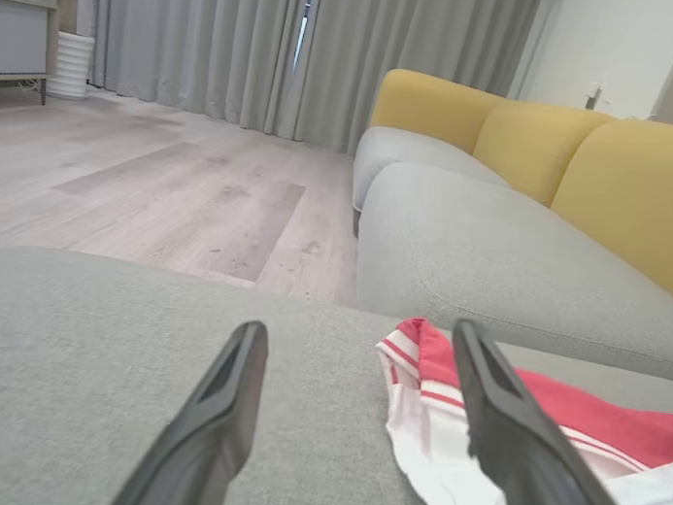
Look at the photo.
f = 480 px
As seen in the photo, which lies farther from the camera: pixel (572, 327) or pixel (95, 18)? pixel (95, 18)
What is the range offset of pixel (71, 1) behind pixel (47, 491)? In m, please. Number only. 2.65
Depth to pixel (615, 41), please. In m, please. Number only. 2.12
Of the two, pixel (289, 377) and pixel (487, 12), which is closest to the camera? pixel (289, 377)
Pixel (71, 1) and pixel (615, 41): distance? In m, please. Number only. 2.87
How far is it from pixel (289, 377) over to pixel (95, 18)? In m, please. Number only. 3.86
